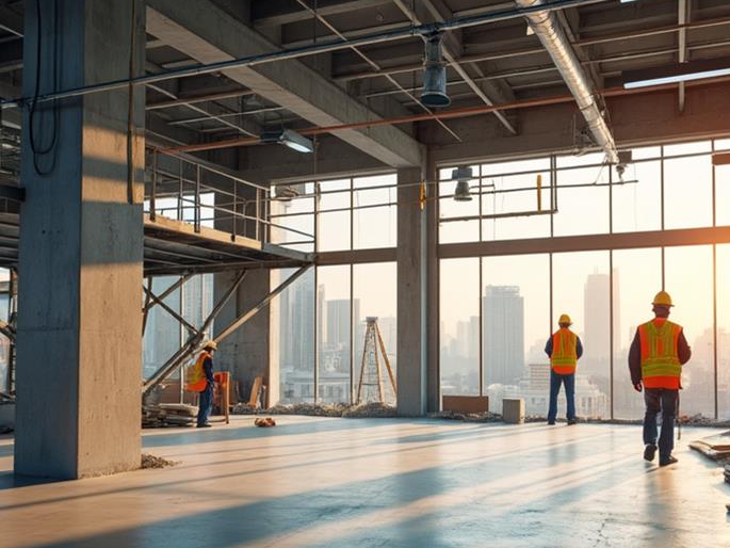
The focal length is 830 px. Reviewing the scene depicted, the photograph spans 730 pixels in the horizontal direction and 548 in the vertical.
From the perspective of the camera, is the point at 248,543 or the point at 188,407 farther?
the point at 188,407

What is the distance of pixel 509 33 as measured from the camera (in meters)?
15.0

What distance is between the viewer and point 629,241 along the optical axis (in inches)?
724

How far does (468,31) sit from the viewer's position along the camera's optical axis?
1550 cm

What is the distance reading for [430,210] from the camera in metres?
20.5

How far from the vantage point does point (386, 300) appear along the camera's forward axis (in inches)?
854

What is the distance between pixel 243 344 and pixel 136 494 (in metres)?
14.1

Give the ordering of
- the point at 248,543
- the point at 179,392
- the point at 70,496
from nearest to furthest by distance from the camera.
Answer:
the point at 248,543 < the point at 70,496 < the point at 179,392

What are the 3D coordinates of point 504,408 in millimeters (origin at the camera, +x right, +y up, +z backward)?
(3076, -2967, -18060)

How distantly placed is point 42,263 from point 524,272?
12.3 m

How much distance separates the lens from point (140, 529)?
691cm

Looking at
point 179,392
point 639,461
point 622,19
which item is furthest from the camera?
point 179,392

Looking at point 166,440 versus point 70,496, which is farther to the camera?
point 166,440

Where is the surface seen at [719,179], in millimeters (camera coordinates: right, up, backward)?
(7780, 2070, -17613)

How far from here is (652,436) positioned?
10.8m

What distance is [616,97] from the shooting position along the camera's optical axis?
18767mm

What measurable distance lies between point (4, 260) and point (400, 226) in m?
8.78

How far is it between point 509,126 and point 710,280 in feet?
18.8

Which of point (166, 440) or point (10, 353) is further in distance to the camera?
point (10, 353)

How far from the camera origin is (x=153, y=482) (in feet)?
31.2

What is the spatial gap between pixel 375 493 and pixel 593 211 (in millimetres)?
12196

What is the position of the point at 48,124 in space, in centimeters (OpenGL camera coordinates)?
(-390, 185, -1051)

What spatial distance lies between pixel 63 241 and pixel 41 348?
50.8 inches
